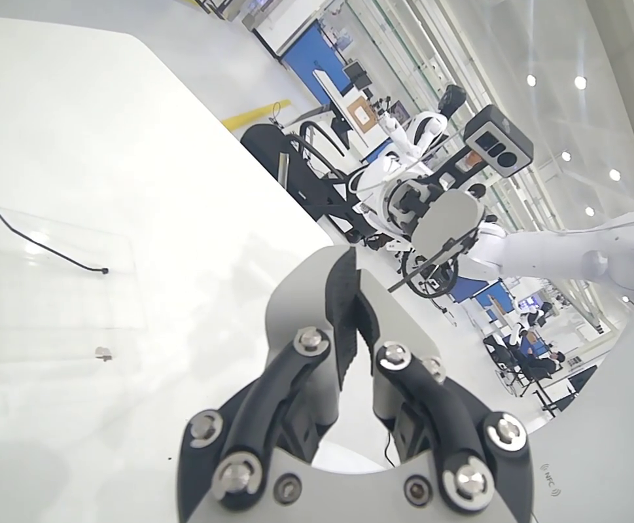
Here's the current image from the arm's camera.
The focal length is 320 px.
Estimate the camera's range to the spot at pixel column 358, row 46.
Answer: 5.03 metres.
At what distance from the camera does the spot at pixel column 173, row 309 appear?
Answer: 0.33 metres.
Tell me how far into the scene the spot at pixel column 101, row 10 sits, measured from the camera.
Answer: 2.03 metres.
